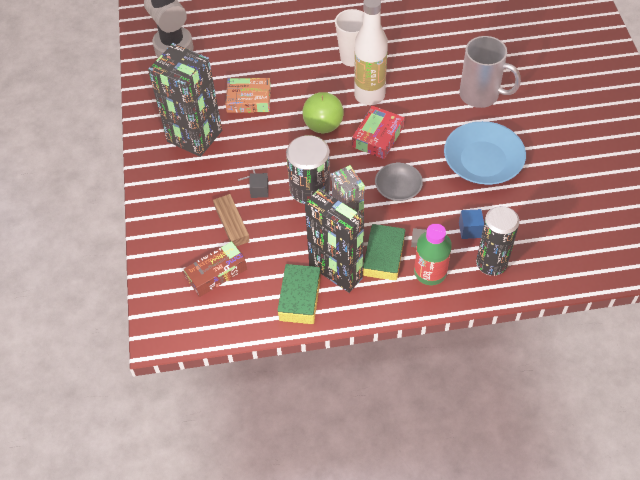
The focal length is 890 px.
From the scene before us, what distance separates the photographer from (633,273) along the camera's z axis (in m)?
1.487

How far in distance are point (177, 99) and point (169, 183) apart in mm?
165

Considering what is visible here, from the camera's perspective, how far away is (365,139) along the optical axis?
1628 millimetres

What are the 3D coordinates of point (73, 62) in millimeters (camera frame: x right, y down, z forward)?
(-751, -540, 2700)

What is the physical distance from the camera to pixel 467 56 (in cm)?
162.2

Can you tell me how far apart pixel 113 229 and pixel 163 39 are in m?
0.740

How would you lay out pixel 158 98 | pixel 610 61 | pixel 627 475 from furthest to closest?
pixel 627 475 > pixel 610 61 > pixel 158 98

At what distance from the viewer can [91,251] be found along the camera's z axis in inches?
91.16

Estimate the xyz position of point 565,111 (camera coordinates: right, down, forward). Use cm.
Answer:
(46.8, -24.5, 168.9)

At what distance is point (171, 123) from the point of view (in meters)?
1.613

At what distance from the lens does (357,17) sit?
172.9cm

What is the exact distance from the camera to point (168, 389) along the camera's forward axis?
2.093 m

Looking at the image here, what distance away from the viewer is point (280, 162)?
5.381ft

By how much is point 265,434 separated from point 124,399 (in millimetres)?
347

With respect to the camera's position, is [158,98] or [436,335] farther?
[436,335]

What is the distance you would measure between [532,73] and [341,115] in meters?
0.404

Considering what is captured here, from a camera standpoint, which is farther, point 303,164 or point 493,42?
point 493,42

